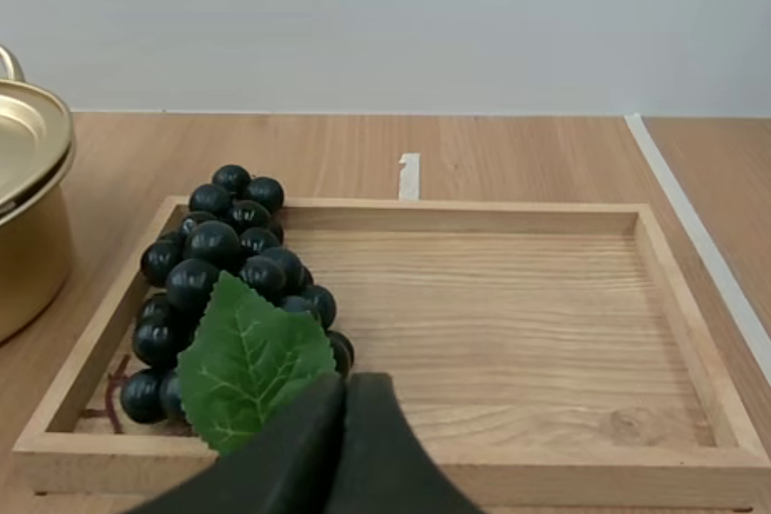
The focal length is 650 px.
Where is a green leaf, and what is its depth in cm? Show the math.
Location: (256, 352)
Endpoints: (210, 446), (282, 311)
Apparent size = sqrt((282 - 210)^2 + (446 - 311)^2) = 153 px
Real size ≈ 5.0 cm
Distance = focal length * real size / apparent size = 650 * 5.0 / 153 = 21.2 cm
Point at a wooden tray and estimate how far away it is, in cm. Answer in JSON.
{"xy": [541, 339], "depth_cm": 28.8}
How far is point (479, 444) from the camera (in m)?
0.243
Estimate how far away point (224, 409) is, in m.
0.214
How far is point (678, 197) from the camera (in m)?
0.396
